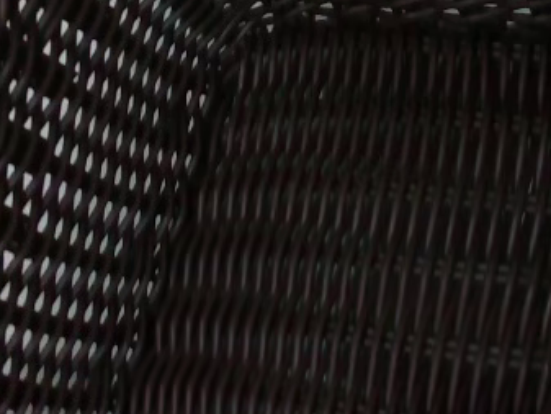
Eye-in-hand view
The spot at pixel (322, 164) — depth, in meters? 0.338 meters.
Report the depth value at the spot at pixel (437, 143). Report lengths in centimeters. 32.4 centimeters.
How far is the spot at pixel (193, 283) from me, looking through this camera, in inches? 13.5 inches.
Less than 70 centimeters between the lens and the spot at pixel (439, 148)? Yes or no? Yes.
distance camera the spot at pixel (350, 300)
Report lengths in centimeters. 31.8 centimeters.
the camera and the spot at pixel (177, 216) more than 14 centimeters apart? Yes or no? Yes.
